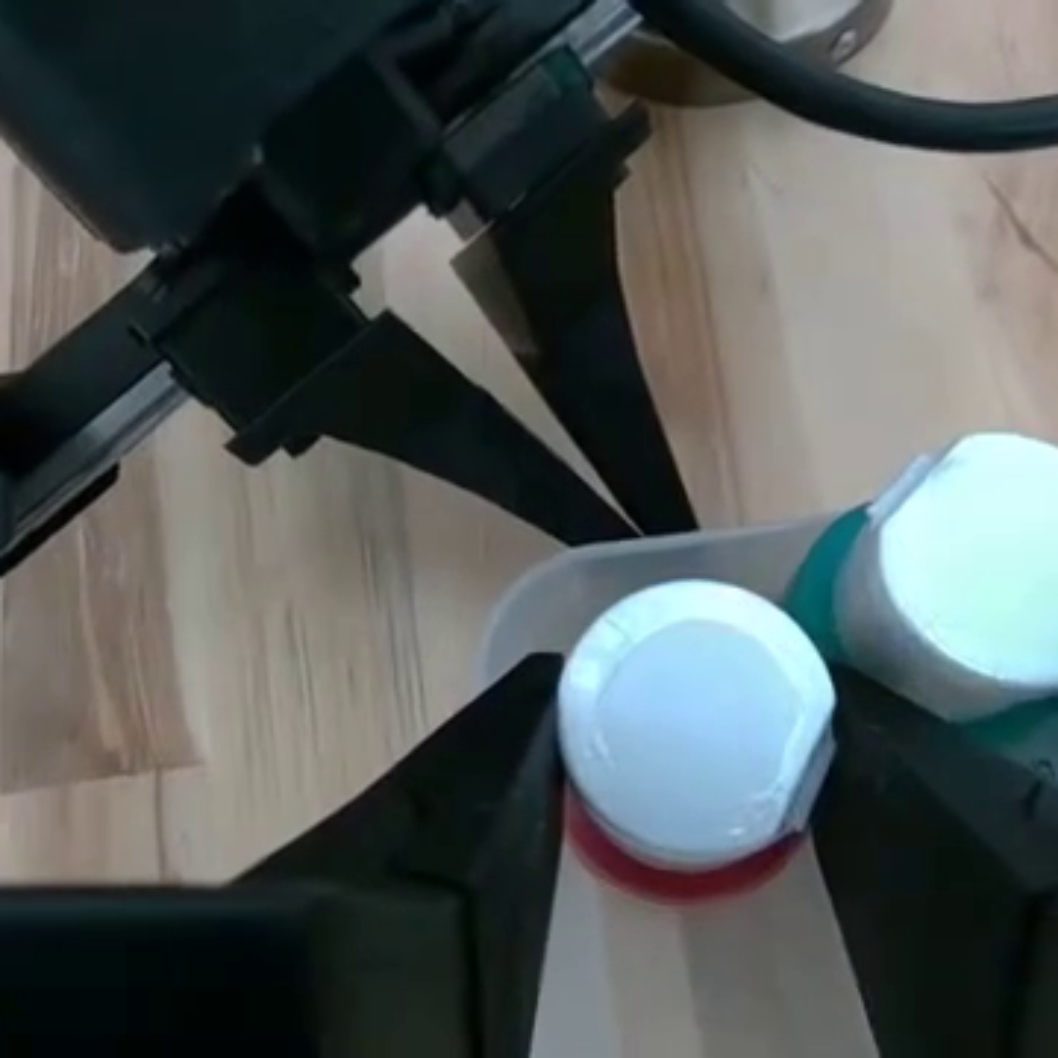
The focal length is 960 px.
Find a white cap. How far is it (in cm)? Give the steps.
Location: (697, 695)
Edges: (696, 583), (696, 871)
Size in the image = 871 − 583 = 288 px
True size ≈ 2.7 cm
Distance from the camera = focal length × true size ÷ size in the image = 960 × 2.7 ÷ 288 = 9.0 cm
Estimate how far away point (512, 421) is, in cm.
14.6
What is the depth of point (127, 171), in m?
0.084
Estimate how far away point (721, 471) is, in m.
0.203
